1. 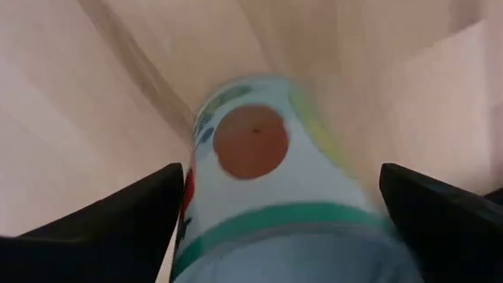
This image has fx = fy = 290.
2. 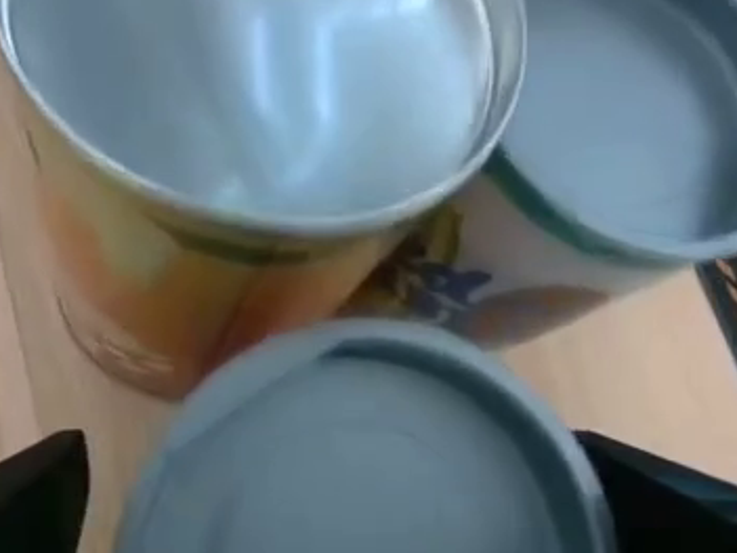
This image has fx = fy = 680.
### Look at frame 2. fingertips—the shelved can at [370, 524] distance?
2.3cm

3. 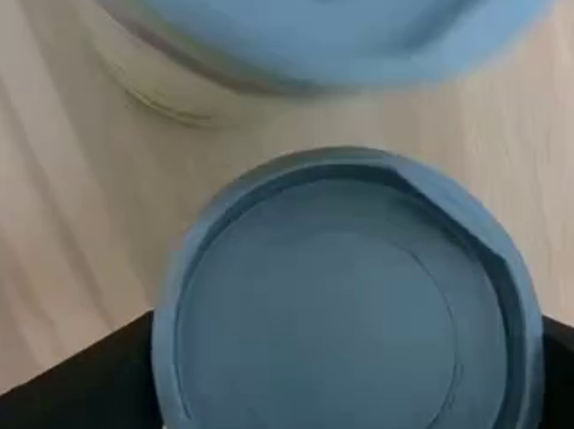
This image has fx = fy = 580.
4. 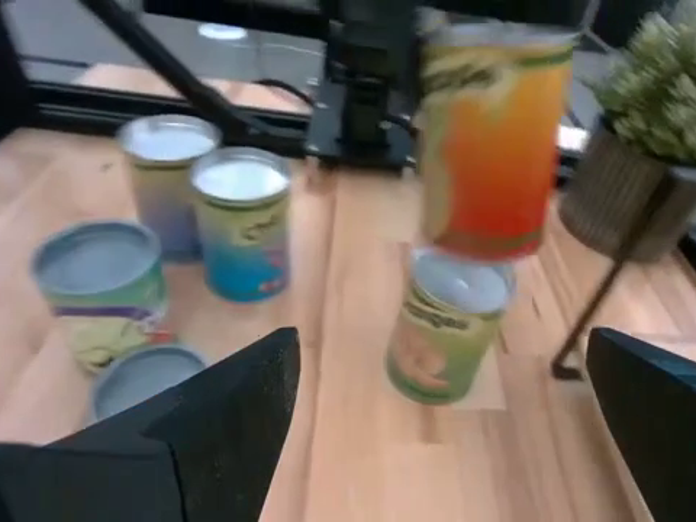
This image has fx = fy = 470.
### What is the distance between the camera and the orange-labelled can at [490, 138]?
19.4cm

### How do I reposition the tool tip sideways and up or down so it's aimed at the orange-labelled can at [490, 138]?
2.4cm to the right; 3.6cm up

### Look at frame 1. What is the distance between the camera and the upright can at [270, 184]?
7.7cm

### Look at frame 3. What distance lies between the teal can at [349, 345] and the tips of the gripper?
1.5cm

